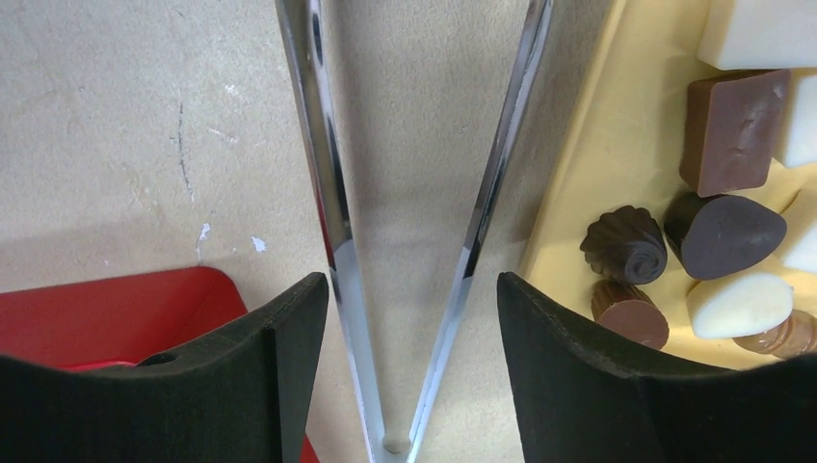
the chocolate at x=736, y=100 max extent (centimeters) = 3.6
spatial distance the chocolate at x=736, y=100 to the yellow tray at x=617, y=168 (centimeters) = 3.8
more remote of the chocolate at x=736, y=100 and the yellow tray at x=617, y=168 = yellow tray
